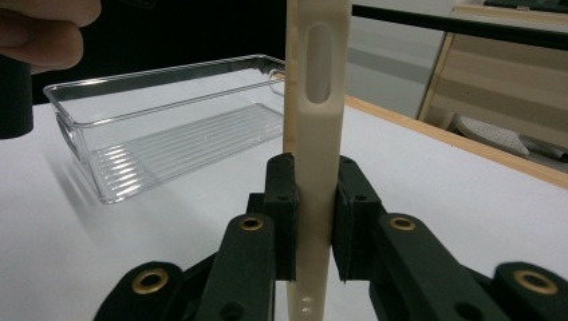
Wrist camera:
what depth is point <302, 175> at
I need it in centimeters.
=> 8.0
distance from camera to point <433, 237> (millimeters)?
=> 65
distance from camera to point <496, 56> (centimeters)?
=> 114.2
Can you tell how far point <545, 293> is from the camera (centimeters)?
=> 5.0
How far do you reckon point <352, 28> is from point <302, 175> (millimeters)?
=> 1614
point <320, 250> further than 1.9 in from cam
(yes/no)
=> Yes
